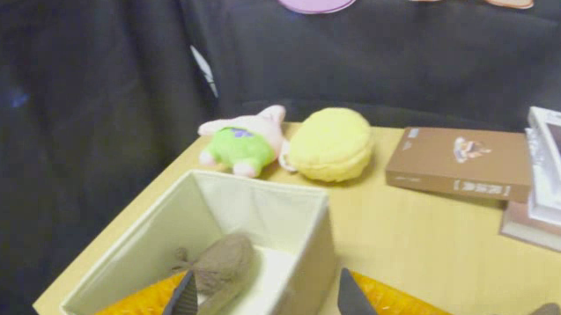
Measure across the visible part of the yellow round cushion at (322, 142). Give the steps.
Physical span: about 15.5 cm
Edge pixels: (292, 137), (372, 151)
Apparent span = sqrt((372 - 292)^2 + (151 - 137)^2) = 81 px
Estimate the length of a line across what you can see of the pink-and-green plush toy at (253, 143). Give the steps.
Physical span: about 18.9 cm
Edge pixels: (200, 157), (283, 136)
Apparent span = sqrt((283 - 200)^2 + (157 - 136)^2) = 86 px
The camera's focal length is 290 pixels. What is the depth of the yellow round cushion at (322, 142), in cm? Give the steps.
Depth = focal length * physical span / apparent span = 290 * 15.5 / 81 = 55.5 cm
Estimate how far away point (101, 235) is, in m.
0.608
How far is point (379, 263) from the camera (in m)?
0.393
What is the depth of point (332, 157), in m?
0.503
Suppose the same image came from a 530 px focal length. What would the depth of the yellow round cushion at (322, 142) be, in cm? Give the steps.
Depth = focal length * physical span / apparent span = 530 * 15.5 / 81 = 101.4 cm
